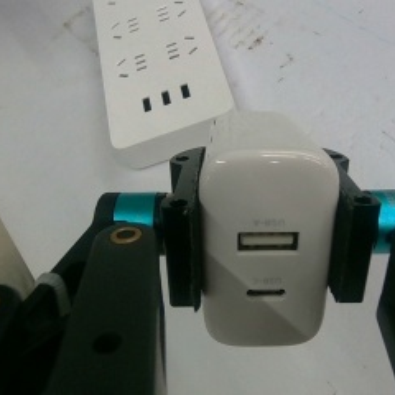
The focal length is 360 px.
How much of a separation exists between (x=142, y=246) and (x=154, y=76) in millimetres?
208

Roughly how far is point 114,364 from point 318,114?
0.768ft

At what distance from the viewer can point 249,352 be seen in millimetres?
198

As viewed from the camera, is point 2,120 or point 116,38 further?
point 2,120

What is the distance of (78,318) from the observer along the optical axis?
5.5cm

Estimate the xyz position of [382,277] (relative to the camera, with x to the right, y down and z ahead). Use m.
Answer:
(0.105, 0.045, 0.195)

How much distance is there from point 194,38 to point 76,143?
12.3cm

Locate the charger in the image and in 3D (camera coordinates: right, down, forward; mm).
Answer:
(267, 247), at (18, 13, 90)

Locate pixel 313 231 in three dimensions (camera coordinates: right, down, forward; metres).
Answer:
(0.029, 0.008, 0.086)

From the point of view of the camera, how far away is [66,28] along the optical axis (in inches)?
13.88

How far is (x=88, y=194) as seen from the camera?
0.268 meters

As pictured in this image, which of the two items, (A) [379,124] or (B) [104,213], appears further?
(A) [379,124]

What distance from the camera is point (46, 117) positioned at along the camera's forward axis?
31.1 centimetres

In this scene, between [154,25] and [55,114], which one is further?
[55,114]

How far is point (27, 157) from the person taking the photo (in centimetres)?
29.9

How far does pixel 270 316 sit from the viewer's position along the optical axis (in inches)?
3.79

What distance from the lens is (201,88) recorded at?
24.2 cm

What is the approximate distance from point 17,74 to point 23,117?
55 millimetres
